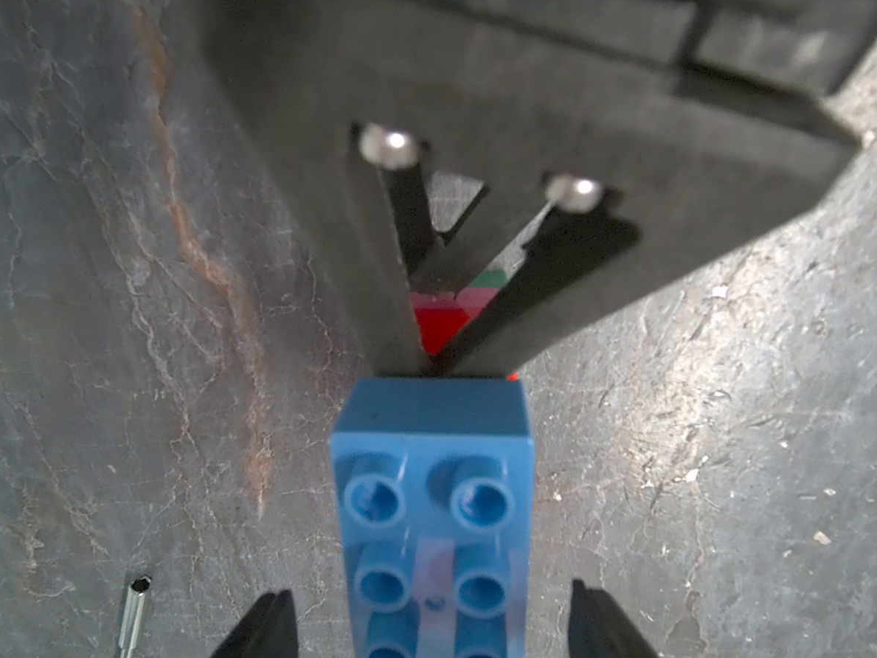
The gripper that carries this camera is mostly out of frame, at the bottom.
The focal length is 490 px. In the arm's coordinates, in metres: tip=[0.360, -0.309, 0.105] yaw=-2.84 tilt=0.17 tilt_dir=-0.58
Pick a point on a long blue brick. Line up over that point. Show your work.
Long blue brick: at (433, 530)
Going straight down, the gripper lands at: (424, 627)
Offset right in the picture ≈ 0.001 m
Offset up in the picture ≈ 0.025 m
Picture right, in the arm's axes = (cos(yaw), sin(yaw)) = (cos(-2.84), sin(-2.84)) = (-0.955, -0.297)
Picture up, in the arm's axes = (-sin(yaw), cos(yaw)) = (0.297, -0.955)
Move = offset right × picture right + offset up × picture up = 0.001 × (-0.955, -0.297) + 0.025 × (0.297, -0.955) = (0.006, -0.024) m
Goal = tip + move = (0.360, -0.309) + (0.006, -0.024) = (0.366, -0.333) m
Length of the move = √(0.006² + (-0.024)²) = 0.025 m
Lined up before moving (within 0.02 m)? 0.025 ≥ 0.02, so no
